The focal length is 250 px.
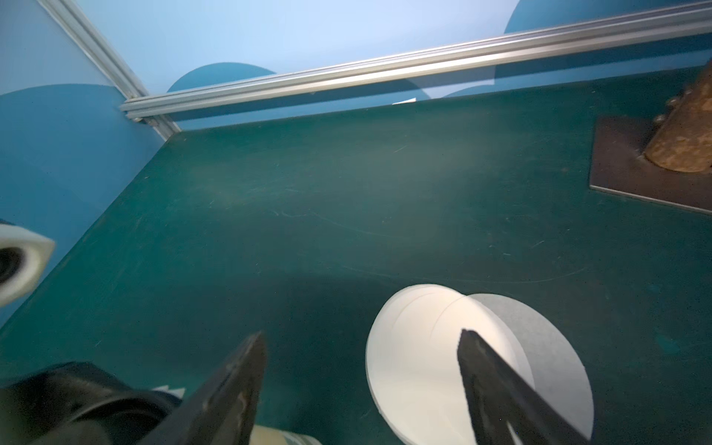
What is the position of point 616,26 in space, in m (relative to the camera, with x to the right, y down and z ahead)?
(0.370, -0.247, 0.351)

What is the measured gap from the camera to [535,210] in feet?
1.016

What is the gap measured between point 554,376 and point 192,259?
1.482 feet

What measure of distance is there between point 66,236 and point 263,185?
371mm

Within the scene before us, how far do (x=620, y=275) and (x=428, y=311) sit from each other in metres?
0.192

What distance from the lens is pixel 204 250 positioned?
383 mm

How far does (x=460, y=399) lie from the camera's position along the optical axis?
0.212 meters

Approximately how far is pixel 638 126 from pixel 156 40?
0.875 meters

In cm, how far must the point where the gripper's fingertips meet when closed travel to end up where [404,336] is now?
17.4

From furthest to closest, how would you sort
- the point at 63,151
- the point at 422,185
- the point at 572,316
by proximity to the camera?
the point at 63,151, the point at 422,185, the point at 572,316

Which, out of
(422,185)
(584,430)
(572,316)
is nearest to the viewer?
(584,430)

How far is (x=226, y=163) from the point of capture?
0.524m

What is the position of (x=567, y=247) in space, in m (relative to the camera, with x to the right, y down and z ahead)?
(0.234, 0.035, 0.274)

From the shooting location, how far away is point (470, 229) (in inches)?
12.31

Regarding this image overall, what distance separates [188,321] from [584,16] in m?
0.696

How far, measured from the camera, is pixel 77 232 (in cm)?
46.9

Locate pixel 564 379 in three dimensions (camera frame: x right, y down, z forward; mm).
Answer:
(175, 130, 208)

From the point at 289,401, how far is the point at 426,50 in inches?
19.96

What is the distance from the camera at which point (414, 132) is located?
455 millimetres

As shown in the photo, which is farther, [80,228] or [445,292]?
[80,228]

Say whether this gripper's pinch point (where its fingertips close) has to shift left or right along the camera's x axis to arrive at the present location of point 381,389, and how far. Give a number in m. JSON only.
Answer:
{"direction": "right", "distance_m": 0.024}

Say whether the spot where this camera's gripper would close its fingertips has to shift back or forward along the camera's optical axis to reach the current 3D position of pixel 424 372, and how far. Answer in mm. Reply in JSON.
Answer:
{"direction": "forward", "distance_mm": 133}

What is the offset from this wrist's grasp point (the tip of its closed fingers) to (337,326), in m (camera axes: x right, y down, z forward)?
(-0.020, 0.065, 0.177)

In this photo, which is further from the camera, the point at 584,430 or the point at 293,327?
the point at 293,327

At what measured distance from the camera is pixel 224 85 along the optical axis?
546 millimetres

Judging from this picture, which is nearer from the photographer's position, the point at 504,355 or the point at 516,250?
the point at 504,355

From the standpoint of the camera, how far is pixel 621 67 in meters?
0.414
